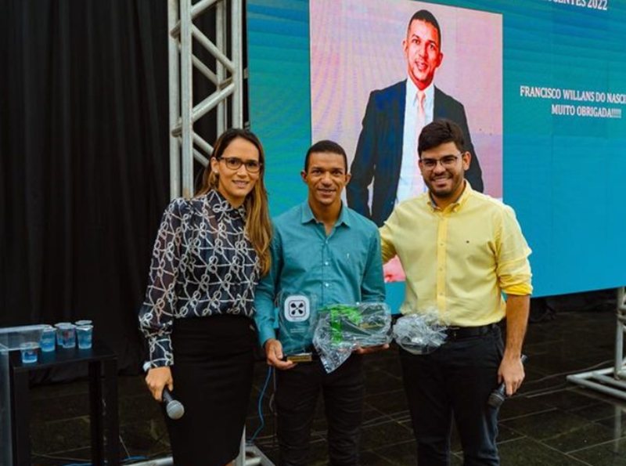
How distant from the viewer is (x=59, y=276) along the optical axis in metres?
4.30

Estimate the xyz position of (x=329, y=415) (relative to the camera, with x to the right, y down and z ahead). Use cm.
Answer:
(5, 63, 200)

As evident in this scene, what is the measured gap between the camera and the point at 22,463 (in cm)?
200

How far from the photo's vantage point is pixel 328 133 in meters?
3.20

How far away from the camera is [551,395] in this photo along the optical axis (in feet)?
13.5

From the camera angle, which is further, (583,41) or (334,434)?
(583,41)

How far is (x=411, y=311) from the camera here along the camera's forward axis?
212 cm

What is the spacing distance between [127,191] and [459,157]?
306cm

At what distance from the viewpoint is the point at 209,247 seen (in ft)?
5.86

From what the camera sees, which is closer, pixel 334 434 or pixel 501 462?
pixel 334 434

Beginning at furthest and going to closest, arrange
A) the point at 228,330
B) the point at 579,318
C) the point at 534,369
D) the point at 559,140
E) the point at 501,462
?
the point at 579,318 > the point at 534,369 > the point at 559,140 > the point at 501,462 > the point at 228,330

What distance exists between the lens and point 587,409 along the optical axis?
3871mm

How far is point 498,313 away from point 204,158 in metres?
1.47

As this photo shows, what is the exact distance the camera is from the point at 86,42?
4180mm

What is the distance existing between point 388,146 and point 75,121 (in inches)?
91.9

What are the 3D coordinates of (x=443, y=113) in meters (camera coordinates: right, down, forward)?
(0.80, -0.73, 3.58)

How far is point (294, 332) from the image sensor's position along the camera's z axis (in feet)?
6.39

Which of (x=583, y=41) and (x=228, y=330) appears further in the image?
(x=583, y=41)

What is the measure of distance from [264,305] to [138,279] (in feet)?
9.13

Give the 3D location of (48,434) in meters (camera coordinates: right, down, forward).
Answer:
(-1.59, 1.21, 3.51)

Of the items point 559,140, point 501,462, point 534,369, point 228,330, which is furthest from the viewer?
point 534,369

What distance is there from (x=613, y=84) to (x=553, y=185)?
3.03 feet

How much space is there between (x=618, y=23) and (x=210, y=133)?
3102mm
